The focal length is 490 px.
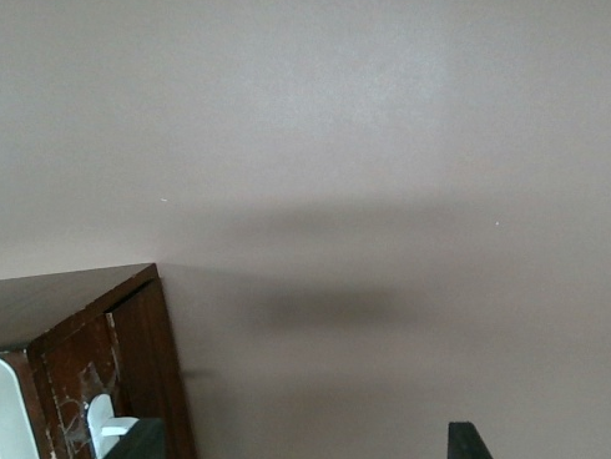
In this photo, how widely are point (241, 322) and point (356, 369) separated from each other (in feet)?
0.43

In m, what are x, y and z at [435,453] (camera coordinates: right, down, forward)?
(0.145, 0.250, 0.518)

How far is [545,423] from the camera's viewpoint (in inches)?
19.66

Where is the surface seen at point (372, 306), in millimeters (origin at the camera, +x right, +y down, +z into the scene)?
(69, 79, 492)

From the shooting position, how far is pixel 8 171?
49.6cm

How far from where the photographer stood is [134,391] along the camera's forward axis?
0.41m

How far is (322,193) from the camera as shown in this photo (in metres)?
0.47

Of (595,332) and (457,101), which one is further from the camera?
(595,332)

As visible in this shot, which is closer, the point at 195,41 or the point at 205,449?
the point at 195,41

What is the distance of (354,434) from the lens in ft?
1.72

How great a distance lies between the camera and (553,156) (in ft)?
1.46

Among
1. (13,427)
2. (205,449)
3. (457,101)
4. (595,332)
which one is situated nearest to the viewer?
(13,427)

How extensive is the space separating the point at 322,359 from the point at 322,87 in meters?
0.28

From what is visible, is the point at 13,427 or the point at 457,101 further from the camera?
the point at 457,101

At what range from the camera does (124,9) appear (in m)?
0.46

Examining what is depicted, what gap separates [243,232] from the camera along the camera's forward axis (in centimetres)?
48.8

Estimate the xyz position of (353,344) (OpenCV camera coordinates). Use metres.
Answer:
(0.051, 0.122, 0.502)

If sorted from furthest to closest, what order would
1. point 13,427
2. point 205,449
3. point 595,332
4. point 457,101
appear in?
point 205,449, point 595,332, point 457,101, point 13,427

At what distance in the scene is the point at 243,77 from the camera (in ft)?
1.50

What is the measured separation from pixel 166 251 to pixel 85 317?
0.474 ft

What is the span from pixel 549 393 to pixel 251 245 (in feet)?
1.16

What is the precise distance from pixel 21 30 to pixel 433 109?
15.13 inches

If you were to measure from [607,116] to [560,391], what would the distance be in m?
0.28
